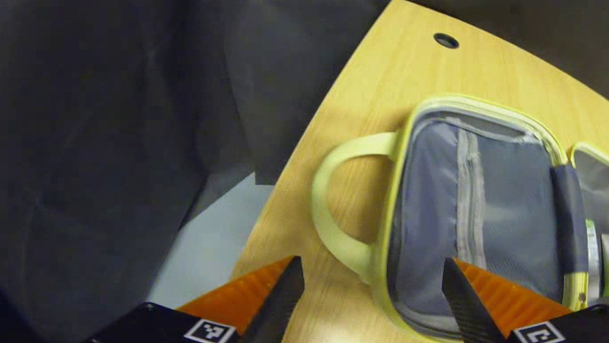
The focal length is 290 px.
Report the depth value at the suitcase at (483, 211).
0.246 m.
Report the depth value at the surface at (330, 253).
0.249 m.
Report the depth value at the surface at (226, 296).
0.111 m.
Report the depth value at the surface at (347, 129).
0.324 m.
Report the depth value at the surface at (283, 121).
0.886 m.
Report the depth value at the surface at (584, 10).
0.262 m.
